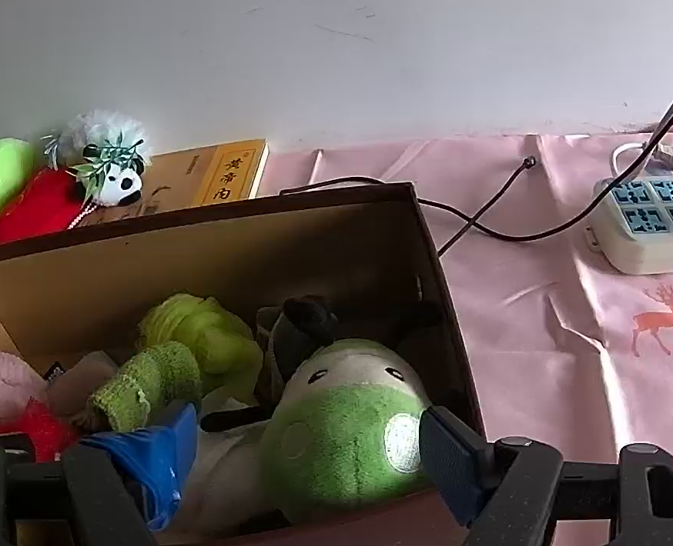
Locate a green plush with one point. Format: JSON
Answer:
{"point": [345, 450]}
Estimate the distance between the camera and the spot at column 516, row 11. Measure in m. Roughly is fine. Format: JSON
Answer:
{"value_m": 0.50}
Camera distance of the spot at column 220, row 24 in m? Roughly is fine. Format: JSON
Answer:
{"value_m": 0.52}
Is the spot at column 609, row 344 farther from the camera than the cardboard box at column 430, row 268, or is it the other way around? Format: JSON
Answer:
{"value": "spot at column 609, row 344"}
